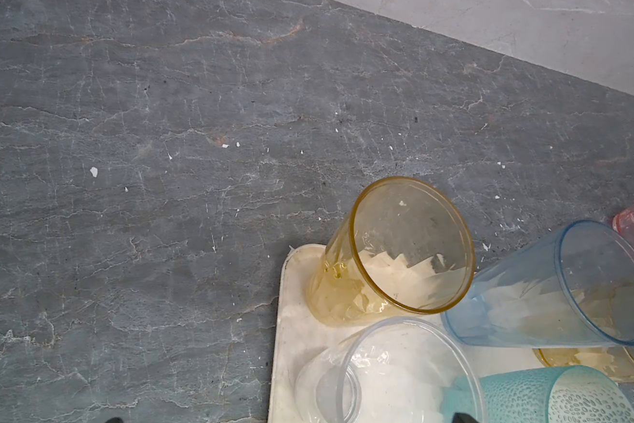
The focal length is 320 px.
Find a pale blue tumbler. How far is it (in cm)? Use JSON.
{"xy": [548, 311], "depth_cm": 22.8}
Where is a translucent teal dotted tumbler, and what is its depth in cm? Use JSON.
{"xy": [561, 414], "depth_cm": 21.0}
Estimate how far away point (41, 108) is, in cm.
32.2
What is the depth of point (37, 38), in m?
0.346
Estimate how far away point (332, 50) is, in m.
0.439
